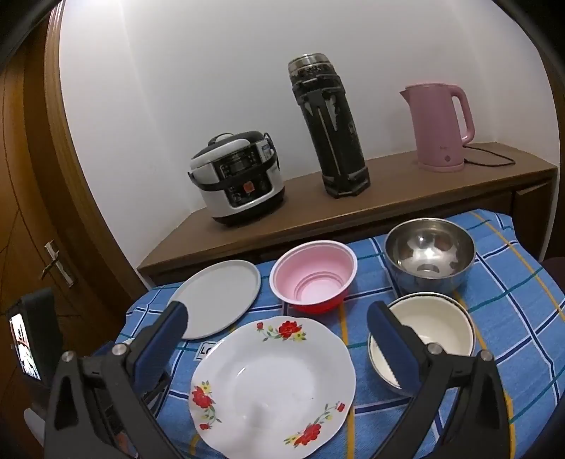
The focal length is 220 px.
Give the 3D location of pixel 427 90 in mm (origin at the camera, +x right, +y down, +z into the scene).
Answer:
(361, -360, 321)

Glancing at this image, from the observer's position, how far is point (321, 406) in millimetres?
157

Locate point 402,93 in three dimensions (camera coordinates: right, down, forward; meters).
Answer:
(0.326, -0.383, 0.390)

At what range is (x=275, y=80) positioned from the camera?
592 millimetres

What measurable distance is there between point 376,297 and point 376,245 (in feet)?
0.381

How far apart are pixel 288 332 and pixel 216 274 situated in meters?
0.252

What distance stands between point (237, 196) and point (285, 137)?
36.4 centimetres

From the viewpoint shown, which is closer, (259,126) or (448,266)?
(448,266)

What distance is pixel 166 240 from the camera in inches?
25.79

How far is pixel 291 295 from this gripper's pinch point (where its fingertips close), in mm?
174

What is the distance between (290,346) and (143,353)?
0.648 ft

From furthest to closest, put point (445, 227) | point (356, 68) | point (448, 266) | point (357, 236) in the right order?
point (356, 68), point (357, 236), point (445, 227), point (448, 266)

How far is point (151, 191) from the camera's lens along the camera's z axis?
65.5cm

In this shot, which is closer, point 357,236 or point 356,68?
point 357,236

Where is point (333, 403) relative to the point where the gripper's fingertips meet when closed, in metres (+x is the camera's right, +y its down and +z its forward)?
(0.051, 0.109, 0.019)

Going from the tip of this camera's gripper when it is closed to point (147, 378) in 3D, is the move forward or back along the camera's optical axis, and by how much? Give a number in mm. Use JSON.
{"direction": "back", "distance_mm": 68}

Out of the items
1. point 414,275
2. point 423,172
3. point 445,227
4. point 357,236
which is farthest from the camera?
point 423,172

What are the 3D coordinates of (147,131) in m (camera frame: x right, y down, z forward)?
(-0.496, -0.423, 0.649)

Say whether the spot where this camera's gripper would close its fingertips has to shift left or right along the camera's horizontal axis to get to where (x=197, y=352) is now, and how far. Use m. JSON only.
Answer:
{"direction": "left", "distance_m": 0.117}

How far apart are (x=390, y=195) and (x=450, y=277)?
0.890ft

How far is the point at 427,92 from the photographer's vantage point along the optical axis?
0.325m

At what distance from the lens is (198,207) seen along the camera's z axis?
0.871m

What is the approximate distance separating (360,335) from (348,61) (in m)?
0.801

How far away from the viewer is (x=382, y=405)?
0.464 ft

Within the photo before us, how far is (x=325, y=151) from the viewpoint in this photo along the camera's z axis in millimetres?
421

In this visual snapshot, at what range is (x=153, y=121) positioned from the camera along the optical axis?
2.238 ft

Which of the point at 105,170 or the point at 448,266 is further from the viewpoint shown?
the point at 105,170
